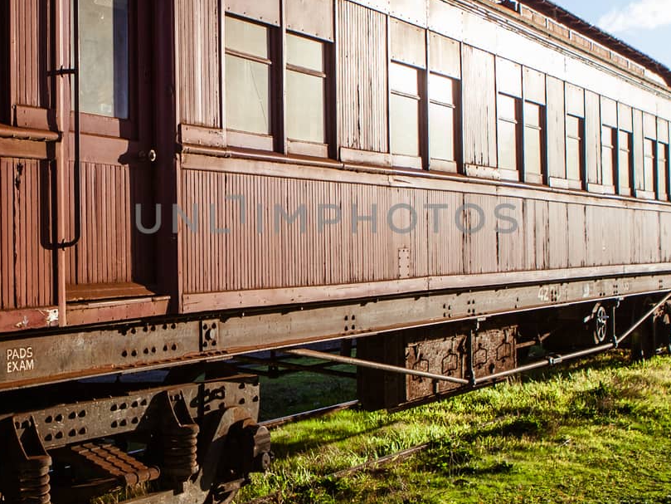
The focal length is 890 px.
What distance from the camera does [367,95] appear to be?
629 centimetres

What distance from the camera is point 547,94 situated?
9.10 meters

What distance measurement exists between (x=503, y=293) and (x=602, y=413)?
5.48 feet

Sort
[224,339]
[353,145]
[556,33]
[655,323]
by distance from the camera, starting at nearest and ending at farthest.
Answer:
[224,339], [353,145], [556,33], [655,323]

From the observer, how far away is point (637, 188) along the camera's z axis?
457 inches

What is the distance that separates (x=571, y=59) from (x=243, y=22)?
216 inches

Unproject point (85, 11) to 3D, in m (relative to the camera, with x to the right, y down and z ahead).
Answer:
(-1.24, -1.19, 4.32)

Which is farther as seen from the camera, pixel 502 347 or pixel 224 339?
pixel 502 347

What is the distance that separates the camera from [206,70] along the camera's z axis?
4.90 m

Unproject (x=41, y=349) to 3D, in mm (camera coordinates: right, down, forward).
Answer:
(-1346, 447, 4071)

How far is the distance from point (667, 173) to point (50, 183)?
10896 millimetres

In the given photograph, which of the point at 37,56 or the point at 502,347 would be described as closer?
the point at 37,56

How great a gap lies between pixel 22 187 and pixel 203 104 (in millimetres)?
1257

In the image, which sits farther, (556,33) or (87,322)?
(556,33)

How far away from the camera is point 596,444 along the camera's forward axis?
24.3ft

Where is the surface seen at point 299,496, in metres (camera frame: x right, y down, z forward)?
(-0.24, 1.61, 5.91)

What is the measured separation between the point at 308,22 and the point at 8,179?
2.50 m

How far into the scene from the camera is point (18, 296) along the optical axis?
393cm

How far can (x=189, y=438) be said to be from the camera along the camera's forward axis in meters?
4.74

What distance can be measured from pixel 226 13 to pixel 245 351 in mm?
1963

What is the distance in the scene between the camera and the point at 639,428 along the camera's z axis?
8.13m

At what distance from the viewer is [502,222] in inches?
318

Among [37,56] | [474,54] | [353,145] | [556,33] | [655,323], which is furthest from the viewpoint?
[655,323]
